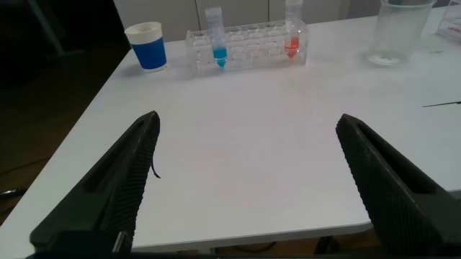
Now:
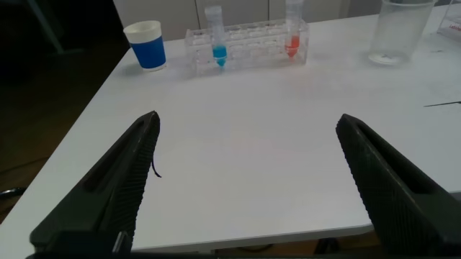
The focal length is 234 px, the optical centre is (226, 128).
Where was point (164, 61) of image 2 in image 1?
[165, 62]
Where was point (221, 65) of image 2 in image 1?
[221, 65]
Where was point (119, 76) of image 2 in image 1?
[120, 77]
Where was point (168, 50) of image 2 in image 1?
[169, 50]
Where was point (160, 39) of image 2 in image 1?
[161, 40]
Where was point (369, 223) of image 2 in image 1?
[368, 221]
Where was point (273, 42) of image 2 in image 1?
[273, 43]
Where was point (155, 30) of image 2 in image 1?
[156, 31]
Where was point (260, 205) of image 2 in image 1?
[259, 204]
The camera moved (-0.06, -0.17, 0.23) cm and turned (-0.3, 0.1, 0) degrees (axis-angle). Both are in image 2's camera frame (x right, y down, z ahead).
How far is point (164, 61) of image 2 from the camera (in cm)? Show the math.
In image 1: (165, 62)
Lens distortion: small
With the camera's turn undone = (165, 62) rotated by (0.3, -0.1, 0) degrees = (164, 61)
Disparity in x = 164 - 164 = 0 px, too small to triangulate
Depth by eye ≈ 52.9 cm
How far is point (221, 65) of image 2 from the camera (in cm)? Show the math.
In image 1: (221, 65)
Lens distortion: small
With the camera's turn undone = (221, 65) rotated by (0.3, -0.1, 0) degrees = (221, 64)
Disparity in y = 64 - 65 = -1 px, too small to triangulate
Depth by eye ≈ 47.4 cm
